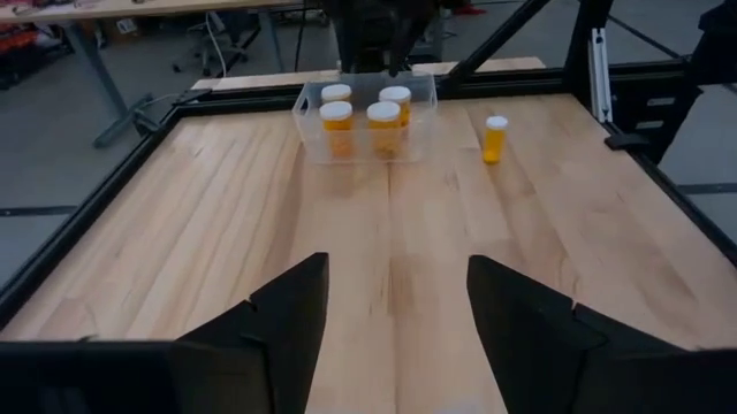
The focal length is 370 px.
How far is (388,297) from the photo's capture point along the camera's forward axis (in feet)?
1.166

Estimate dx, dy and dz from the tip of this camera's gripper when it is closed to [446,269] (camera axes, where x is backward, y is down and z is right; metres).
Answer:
(-0.267, 0.039, 0.066)

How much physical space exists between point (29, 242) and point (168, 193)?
72.50 inches

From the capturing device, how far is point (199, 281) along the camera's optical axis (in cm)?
38.2

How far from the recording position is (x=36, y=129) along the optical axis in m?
2.661

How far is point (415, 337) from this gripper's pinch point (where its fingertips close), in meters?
0.231

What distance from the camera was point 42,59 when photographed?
3.572 m

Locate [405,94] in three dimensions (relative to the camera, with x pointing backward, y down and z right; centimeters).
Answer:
(-53.2, -16.7, 5.0)

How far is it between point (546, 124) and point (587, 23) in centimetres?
18.8

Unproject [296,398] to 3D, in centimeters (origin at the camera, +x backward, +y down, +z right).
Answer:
(-7.6, 3.8, -1.5)

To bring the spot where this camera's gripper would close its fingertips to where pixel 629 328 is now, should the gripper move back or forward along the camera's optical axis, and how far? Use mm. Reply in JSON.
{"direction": "back", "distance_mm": 45}

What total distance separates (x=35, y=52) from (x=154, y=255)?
4562 mm

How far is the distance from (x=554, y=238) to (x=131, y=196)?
0.538 m

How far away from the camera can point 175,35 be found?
4.059m

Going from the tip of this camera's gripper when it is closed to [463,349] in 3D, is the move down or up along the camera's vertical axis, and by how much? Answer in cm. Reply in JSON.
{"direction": "down", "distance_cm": 9.6}

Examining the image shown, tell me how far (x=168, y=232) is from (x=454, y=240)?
335 mm

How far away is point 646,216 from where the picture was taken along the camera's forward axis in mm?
417

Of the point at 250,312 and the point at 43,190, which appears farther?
the point at 43,190

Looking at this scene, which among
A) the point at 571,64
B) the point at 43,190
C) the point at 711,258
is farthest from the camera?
the point at 43,190

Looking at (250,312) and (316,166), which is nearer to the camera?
(250,312)

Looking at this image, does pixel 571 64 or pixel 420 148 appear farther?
pixel 571 64

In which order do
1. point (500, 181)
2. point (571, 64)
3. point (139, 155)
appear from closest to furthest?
point (500, 181)
point (139, 155)
point (571, 64)

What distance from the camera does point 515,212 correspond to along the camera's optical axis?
0.436 m

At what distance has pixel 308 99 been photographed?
0.563m

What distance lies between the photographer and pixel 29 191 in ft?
6.789

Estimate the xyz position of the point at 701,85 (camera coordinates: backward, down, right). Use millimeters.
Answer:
(-657, -225, 588)

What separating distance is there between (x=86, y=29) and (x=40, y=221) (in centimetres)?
136.2
